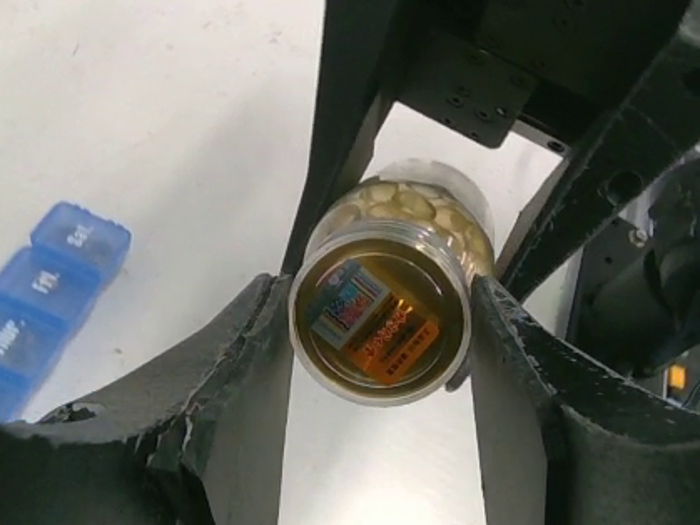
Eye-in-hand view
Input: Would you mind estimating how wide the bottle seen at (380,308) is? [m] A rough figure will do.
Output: That'd be about 0.04 metres.
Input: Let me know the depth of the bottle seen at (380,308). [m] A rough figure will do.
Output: I'd estimate 0.14 metres.
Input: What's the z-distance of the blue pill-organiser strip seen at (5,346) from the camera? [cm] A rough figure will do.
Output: Roughly 27 centimetres from the viewpoint.
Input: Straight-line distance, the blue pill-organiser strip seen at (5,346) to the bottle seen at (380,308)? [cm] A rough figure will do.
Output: Roughly 21 centimetres in a straight line.
